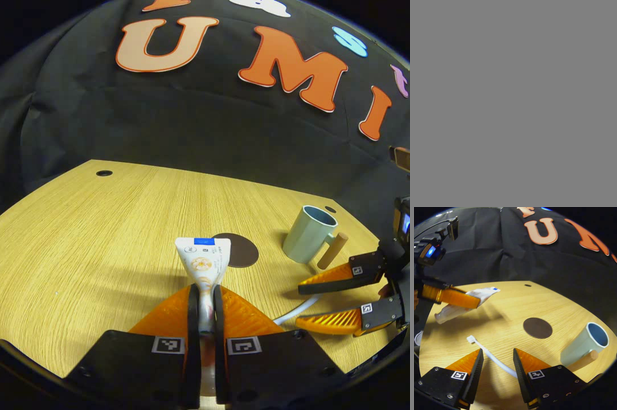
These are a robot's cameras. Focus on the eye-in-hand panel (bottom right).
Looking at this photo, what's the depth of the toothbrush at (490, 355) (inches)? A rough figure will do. 6 inches
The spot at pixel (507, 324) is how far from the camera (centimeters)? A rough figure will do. 24 centimeters
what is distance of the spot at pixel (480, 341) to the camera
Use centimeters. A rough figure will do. 17 centimeters
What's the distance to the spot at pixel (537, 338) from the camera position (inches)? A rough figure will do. 8 inches
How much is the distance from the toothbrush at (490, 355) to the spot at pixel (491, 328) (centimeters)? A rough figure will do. 9 centimeters
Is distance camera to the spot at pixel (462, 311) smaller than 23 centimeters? yes
